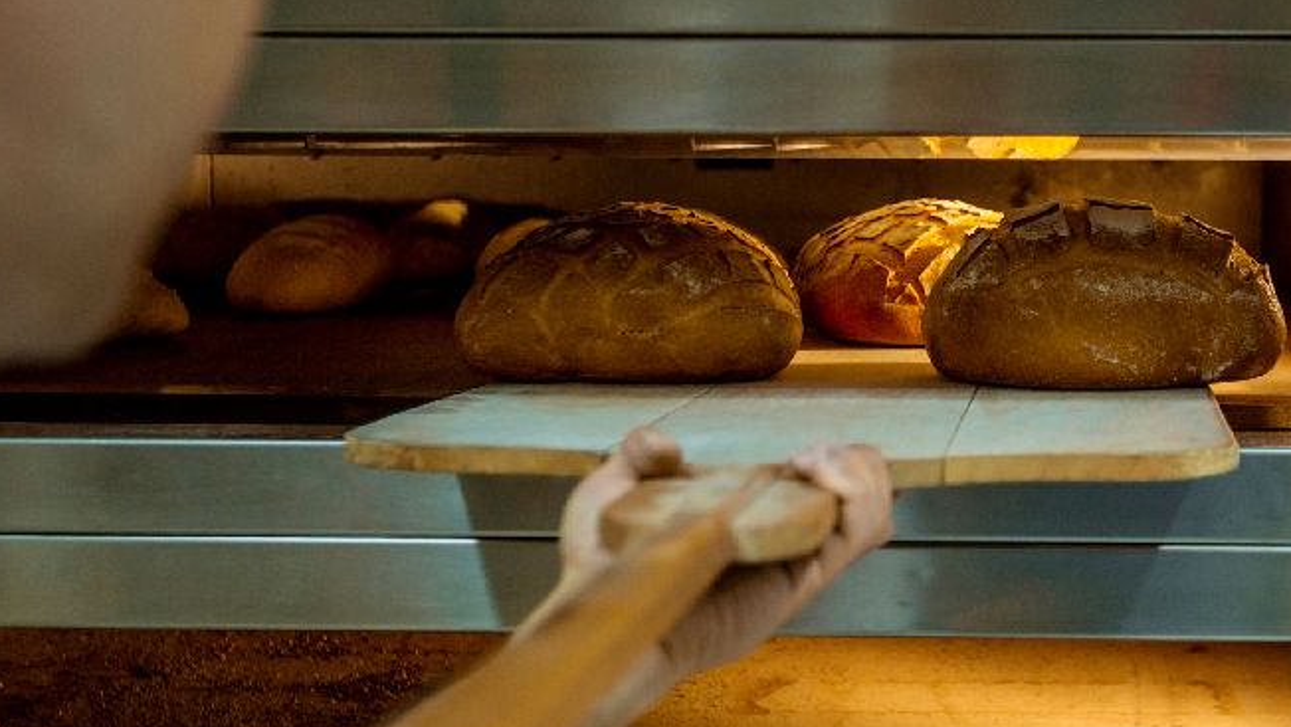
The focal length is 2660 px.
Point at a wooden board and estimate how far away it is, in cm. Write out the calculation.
Pixel: (822, 413)
Endpoints: (347, 436), (1226, 428)
Span in pixels = sqrt((1226 - 347)^2 + (436 - 428)^2) = 879 px
Actual span ≈ 52.8 cm
Distance = focal length * actual span / span in pixels = 2660 * 52.8 / 879 = 159.8 cm
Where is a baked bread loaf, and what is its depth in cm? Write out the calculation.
Pixel: (1103, 302)
Endpoints: (929, 302), (1278, 306)
Span in pixels = sqrt((1278 - 929)^2 + (306 - 302)^2) = 349 px
Actual span ≈ 23.4 cm
Distance = focal length * actual span / span in pixels = 2660 * 23.4 / 349 = 178.3 cm
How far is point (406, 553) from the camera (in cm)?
164.2
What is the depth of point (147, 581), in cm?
165.3
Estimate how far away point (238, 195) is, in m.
2.481
